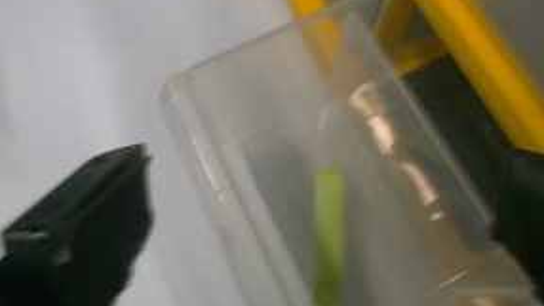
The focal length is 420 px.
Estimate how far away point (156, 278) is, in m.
0.218
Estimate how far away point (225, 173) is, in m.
0.129
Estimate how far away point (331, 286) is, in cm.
18.8
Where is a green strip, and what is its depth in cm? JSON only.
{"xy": [330, 236], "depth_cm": 19.6}
